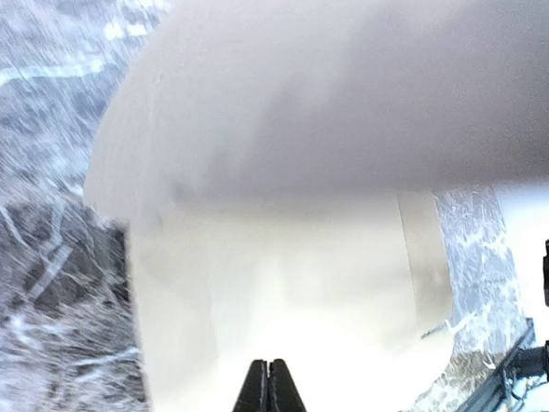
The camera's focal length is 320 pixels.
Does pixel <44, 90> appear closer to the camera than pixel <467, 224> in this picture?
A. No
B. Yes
B.
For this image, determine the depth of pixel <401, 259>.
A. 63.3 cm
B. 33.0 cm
B.
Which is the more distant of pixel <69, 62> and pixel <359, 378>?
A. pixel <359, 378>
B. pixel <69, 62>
A.
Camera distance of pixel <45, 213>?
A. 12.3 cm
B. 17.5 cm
B.
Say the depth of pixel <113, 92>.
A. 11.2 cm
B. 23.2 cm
B.
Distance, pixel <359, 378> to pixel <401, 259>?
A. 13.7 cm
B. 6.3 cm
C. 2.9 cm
A.
